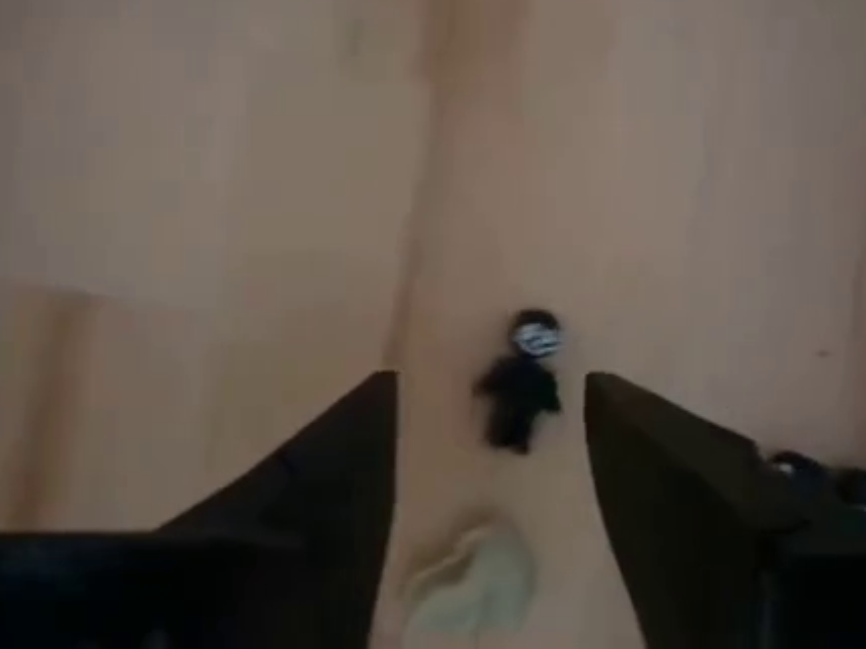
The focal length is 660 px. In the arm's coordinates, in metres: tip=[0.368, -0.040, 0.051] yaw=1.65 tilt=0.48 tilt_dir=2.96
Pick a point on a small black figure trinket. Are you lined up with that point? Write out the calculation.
Small black figure trinket: pixel (518, 385)
Going straight down, the gripper lands at: (461, 391)
Error right in the image: about 0.013 m
Error up in the image: about 0.001 m
Image right, in the arm's axes = (cos(yaw), sin(yaw)) = (cos(1.65), sin(1.65)) = (-0.079, 0.997)
Image up, in the arm's axes = (-sin(yaw), cos(yaw)) = (-0.997, -0.079)
Move = error right * image right + error up * image up = 0.013 * (-0.079, 0.997) + 0.001 * (-0.997, -0.079) = (-0.002, 0.013) m
Goal = tip + move = (0.368, -0.040) + (-0.002, 0.013) = (0.366, -0.027) m
Length of the move = sqrt((-0.002)^2 + 0.013^2) = 0.013 m
Lined up (within 0.02 m)? 0.013 < 0.02, so yes
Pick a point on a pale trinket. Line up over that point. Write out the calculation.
Pale trinket: pixel (474, 579)
Going straight down, the gripper lands at: (461, 391)
Error right in the image: about 0.003 m
Error up in the image: about -0.046 m
Image right, in the arm's axes = (cos(yaw), sin(yaw)) = (cos(1.65), sin(1.65)) = (-0.079, 0.997)
Image up, in the arm's axes = (-sin(yaw), cos(yaw)) = (-0.997, -0.079)
Move = error right * image right + error up * image up = 0.003 * (-0.079, 0.997) + (-0.046) * (-0.997, -0.079) = (0.046, 0.007) m
Goal = tip + move = (0.368, -0.040) + (0.046, 0.007) = (0.414, -0.033) m
Length of the move = sqrt(0.046^2 + 0.007^2) = 0.047 m
Lined up to begin with (within 0.02 m)? 0.047 >= 0.02, so no
